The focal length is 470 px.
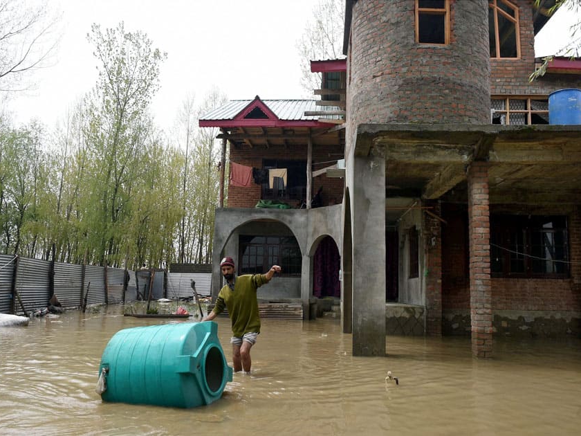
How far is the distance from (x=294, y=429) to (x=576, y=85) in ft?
46.8

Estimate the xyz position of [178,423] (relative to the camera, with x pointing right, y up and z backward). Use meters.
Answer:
(-0.95, -1.75, -4.04)

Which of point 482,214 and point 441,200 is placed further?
point 441,200

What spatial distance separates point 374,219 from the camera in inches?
320

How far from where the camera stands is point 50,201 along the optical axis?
77.0ft

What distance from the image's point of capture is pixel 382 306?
7.86 metres

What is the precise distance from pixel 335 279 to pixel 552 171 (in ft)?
37.6

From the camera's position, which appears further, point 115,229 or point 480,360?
point 115,229

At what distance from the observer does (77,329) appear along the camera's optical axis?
11.7m

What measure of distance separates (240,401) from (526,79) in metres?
12.7

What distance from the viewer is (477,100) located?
28.1ft

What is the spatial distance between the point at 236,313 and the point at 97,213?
17.6m

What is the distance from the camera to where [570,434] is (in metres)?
3.94

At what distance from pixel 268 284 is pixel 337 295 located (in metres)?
2.93

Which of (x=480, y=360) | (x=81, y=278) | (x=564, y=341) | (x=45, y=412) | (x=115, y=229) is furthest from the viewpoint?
(x=115, y=229)

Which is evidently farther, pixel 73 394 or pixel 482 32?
pixel 482 32

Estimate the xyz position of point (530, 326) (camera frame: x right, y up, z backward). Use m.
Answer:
(5.82, -2.63, -11.47)

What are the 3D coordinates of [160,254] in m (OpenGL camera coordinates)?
(-7.25, -2.02, -26.51)

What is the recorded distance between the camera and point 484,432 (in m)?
3.92

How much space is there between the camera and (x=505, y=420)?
4313 millimetres

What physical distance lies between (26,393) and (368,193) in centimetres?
570

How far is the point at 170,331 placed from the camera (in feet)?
15.3

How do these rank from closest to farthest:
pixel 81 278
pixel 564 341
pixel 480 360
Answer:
1. pixel 480 360
2. pixel 564 341
3. pixel 81 278
